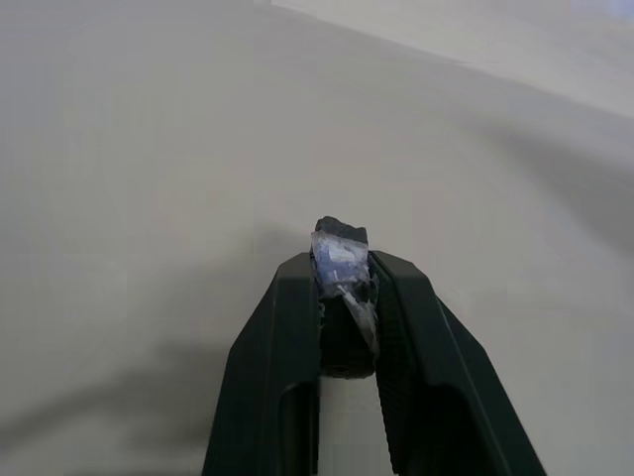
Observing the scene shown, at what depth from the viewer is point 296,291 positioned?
0.071 meters

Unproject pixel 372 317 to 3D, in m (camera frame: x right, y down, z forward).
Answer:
(0.012, 0.016, 0.079)

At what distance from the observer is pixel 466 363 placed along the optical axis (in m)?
0.063

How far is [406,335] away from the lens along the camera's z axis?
66mm

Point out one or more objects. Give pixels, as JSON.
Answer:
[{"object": "bare beige table", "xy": [148, 148]}]

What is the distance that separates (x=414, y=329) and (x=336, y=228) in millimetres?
40

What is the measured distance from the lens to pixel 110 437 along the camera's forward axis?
85 millimetres

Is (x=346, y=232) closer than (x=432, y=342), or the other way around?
(x=432, y=342)

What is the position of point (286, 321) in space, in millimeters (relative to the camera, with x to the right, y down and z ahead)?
(-5, 14, 66)

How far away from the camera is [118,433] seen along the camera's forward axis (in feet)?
0.282

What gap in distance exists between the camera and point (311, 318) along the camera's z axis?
66 millimetres

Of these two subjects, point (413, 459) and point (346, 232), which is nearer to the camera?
point (413, 459)

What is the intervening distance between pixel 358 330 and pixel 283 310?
0.74 inches

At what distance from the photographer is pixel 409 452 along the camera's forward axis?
0.225 feet

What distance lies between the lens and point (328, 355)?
0.079 m

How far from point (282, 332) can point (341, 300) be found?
18 millimetres
